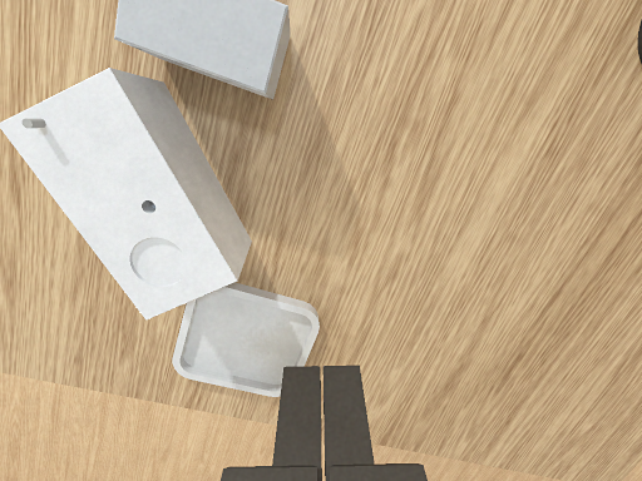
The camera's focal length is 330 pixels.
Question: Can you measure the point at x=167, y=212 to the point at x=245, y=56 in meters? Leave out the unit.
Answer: 0.10

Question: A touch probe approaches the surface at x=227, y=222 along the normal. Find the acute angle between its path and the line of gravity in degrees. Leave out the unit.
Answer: 90

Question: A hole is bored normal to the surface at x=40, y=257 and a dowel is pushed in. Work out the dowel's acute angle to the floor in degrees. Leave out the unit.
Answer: 90

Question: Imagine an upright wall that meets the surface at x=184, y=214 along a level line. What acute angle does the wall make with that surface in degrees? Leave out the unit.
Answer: 90

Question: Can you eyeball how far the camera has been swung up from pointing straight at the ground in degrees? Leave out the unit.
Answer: 21

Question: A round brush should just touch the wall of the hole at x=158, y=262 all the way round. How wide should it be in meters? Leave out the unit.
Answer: 0.04

